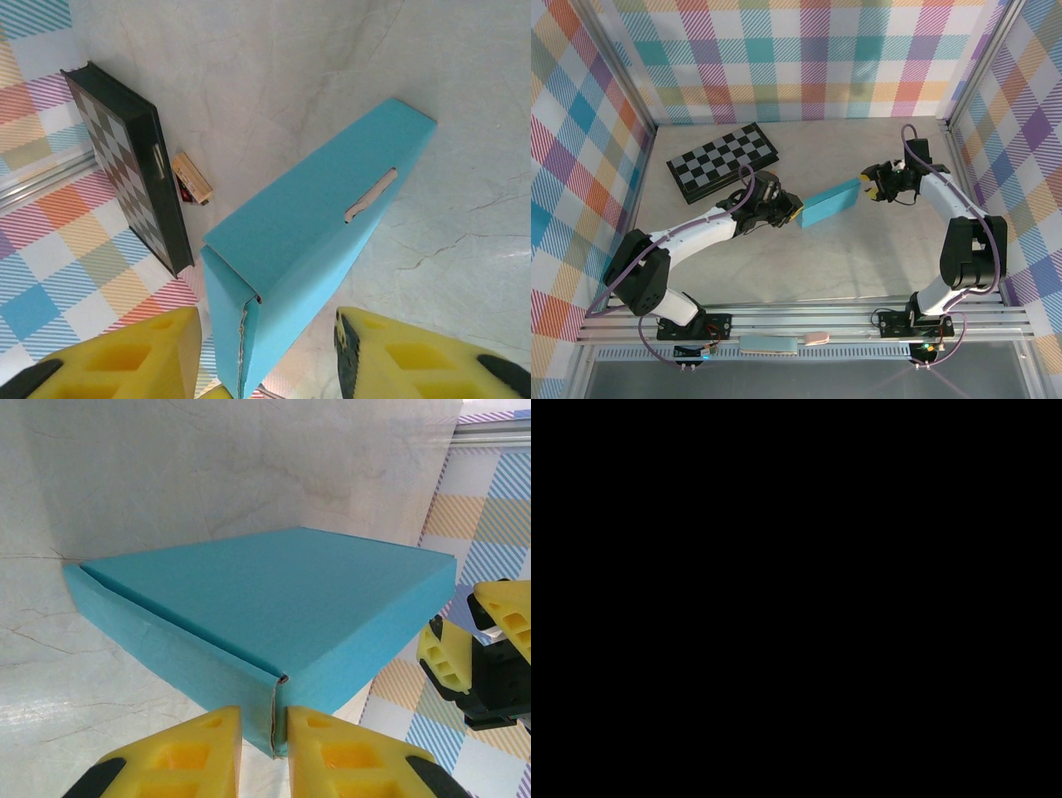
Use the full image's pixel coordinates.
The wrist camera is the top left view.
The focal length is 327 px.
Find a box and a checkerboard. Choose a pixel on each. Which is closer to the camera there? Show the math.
Box: pixel (307, 241), depth ~ 10.9 cm
Checkerboard: pixel (124, 166), depth ~ 47.5 cm
Compare the depths: 10.9 < 47.5
Closer: box
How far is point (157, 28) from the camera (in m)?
0.301
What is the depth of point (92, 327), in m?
0.743
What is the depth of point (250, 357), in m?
0.133
